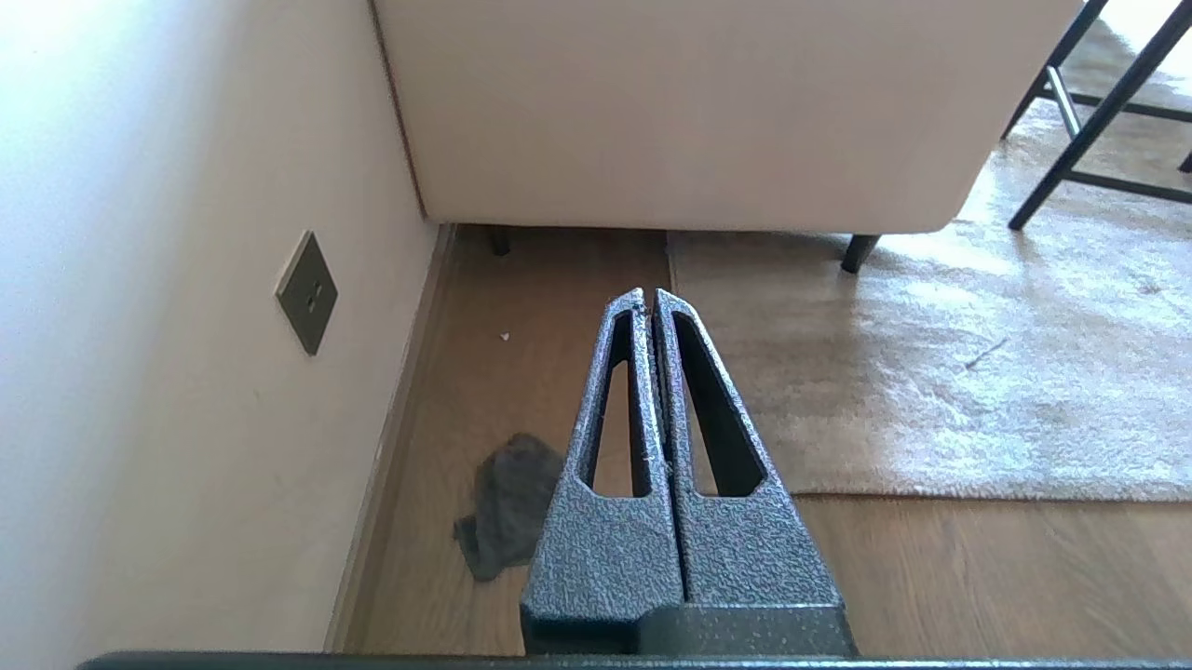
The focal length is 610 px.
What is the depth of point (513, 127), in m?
0.82
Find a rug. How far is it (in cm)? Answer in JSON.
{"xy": [970, 373], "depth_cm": 96.5}
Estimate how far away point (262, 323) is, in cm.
48.3
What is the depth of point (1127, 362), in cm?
98.8
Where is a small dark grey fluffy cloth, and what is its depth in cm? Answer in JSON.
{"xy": [498, 533], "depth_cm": 78.5}
